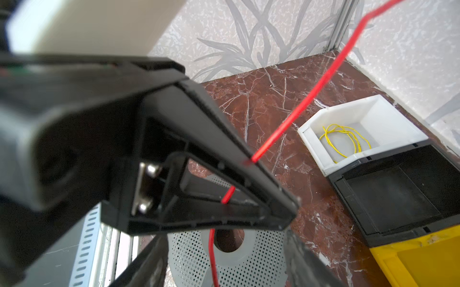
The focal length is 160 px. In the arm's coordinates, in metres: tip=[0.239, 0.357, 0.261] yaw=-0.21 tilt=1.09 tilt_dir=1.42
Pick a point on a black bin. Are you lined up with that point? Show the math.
Black bin: pixel (398, 188)
Going straight down, the gripper lands at: (222, 236)
Offset right in the image ≈ 0.334 m
Offset up in the image ≈ 0.106 m
Image right, in the arm's axes = (cos(yaw), sin(yaw)) = (cos(-0.21), sin(-0.21)) = (0.978, -0.208)
Image up, in the arm's axes = (-sin(yaw), cos(yaw)) = (0.208, 0.978)
Move = offset right * image right + offset up * image up = 0.334 * (0.978, -0.208) + 0.106 * (0.208, 0.978) = (0.349, 0.034) m
New position = tip + move = (0.239, 0.357) + (0.349, 0.034) = (0.588, 0.391) m
Length of the move = sqrt(0.349^2 + 0.034^2) = 0.351 m
Lined up (within 0.02 m)? 0.351 >= 0.02, so no
